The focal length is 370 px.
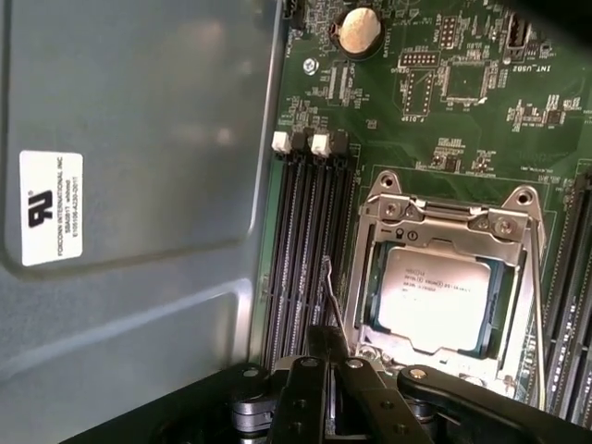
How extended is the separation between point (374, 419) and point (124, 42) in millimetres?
123

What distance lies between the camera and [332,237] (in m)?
0.18

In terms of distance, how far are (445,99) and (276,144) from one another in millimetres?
77

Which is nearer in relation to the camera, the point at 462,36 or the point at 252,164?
the point at 462,36

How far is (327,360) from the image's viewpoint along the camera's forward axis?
0.12 m

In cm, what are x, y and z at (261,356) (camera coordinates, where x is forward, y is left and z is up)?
(20.3, 2.0, -7.3)

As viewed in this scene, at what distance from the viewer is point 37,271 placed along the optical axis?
97 mm

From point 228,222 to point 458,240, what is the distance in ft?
0.34

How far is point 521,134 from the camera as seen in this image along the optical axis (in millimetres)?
145

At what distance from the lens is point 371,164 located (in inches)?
6.75

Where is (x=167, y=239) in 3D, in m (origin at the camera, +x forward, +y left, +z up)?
(0.140, 0.049, -0.005)

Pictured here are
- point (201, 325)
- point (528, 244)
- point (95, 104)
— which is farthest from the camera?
point (201, 325)

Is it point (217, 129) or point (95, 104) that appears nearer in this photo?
point (95, 104)

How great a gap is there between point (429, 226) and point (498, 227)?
2.6 cm

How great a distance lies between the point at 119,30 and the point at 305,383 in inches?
4.50

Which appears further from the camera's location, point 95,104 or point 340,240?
point 340,240

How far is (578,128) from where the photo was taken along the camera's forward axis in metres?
0.14

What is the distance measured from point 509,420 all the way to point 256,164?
14.6 cm

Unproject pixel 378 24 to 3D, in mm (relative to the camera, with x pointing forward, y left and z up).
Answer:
(160, -36, 89)

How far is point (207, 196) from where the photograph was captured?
0.513ft

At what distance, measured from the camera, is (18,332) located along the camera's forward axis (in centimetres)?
9.5

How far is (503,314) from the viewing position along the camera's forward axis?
149mm

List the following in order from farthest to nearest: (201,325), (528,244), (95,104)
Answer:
(201,325), (528,244), (95,104)
